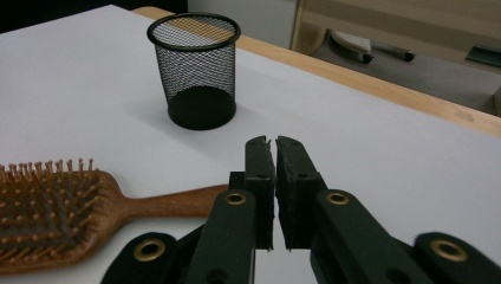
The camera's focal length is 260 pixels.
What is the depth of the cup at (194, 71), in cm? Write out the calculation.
Actual size ≈ 7.4 cm
Edges: (160, 71), (234, 71)
Size in pixels = 234 − 160 = 74 px
Depth = focal length × actual size ÷ size in pixels = 260 × 7.4 ÷ 74 = 26.0 cm
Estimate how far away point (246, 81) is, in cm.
37.1
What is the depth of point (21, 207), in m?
0.186
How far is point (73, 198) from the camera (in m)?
0.198
